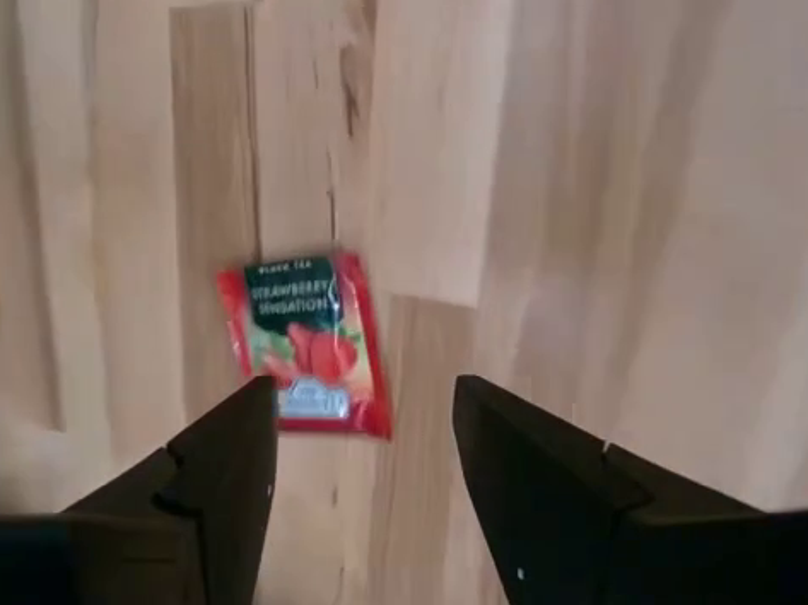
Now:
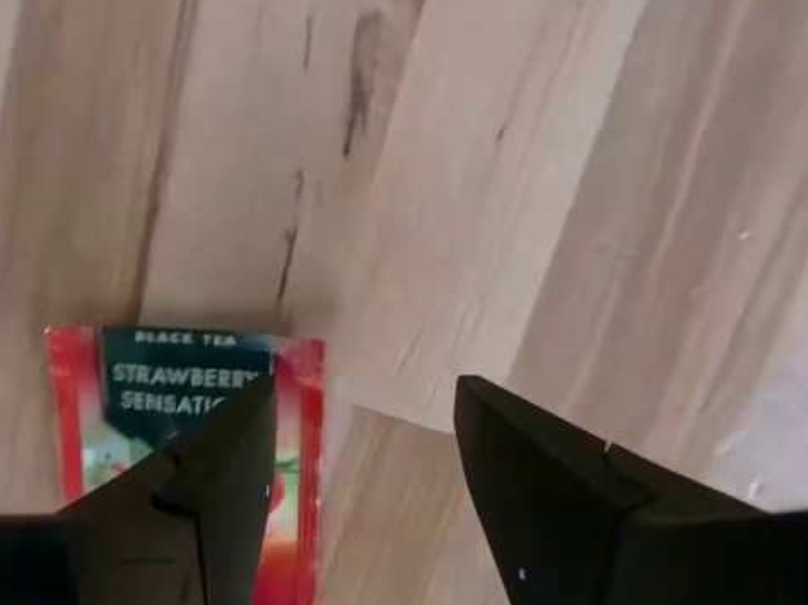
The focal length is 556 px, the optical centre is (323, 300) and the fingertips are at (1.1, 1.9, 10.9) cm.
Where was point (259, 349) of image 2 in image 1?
[326, 266]
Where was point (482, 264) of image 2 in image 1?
[446, 189]
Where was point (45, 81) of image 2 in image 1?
[190, 137]
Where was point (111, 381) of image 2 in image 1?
[252, 300]
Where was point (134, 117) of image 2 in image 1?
[235, 141]
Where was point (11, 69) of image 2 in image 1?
[174, 134]
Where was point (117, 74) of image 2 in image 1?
[223, 121]
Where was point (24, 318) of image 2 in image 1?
[205, 268]
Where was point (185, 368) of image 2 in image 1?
[288, 284]
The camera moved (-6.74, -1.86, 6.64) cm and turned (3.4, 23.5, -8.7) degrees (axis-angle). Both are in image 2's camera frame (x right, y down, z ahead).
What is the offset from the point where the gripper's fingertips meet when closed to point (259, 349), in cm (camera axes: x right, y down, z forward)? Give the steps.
Same point in image 1: (326, 266)
Lens distortion: small
Corrected for the turn = (326, 266) rotated by (-3.4, -23.5, 8.7) degrees = (89, 280)
Parallax in x = 89 - 259 = -170 px
Pixels from centre = 89 - 323 = -234 px
Depth = (focal length · move right - pixels from centre · move ahead) / parallax = (556 · (-6.74) - (-234) · 6.64) / (-170) = (-3747.44 - (-1553.76)) / (-170) = -2193.68 / (-170) = 12.9 cm
Right of the camera = (x - centre x) · depth / focal length = (259 - 323) · 12.9 / 556 = -1.5 cm
Down from the camera = (y - centre y) · depth / focal length = (349 - 300) · 12.9 / 556 = 1.1 cm
From the fingertips = (right, down, depth) - fingertips = (-1.5, 1.1, 12.9) - (1.1, 1.9, 10.9) = (-2.6, -0.8, 2.0) cm
Between the fingers? no
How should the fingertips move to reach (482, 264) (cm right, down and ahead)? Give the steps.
Same point in image 1: (446, 189)
Lens distortion: small
Corrected for the turn = (446, 189) rotated by (-3.4, -23.5, 8.7) degrees = (228, 226)
Parallax in x = 228 - 482 = -254 px
Pixels from centre = 228 - 323 = -95 px
Depth = (focal length · move right - pixels from centre · move ahead) / parallax = (556 · (-6.74) - (-95) · 6.64) / (-254) = (-3747.44 - (-630.8)) / (-254) = -3116.64 / (-254) = 12.3 cm
Right of the camera = (x - centre x) · depth / focal length = (482 - 323) · 12.3 / 556 = 3.5 cm
Down from the camera = (y - centre y) · depth / focal length = (264 - 300) · 12.3 / 556 = -0.8 cm
From the fingertips = (right, down, depth) - fingertips = (3.5, -0.8, 12.3) - (1.1, 1.9, 10.9) = (2.4, -2.7, 1.4) cm
Between the fingers? no
